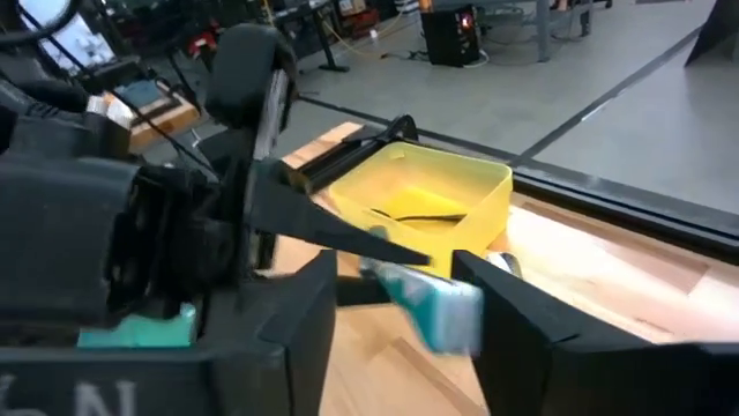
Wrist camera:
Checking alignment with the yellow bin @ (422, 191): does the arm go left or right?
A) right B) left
A
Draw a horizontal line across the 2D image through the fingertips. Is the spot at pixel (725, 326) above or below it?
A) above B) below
B
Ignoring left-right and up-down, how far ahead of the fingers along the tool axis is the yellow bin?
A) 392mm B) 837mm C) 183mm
A
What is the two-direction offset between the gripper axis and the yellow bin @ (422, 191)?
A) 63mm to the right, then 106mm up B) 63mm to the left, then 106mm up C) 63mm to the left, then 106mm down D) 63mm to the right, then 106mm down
D
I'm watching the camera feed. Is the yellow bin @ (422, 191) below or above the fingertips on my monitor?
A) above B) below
A
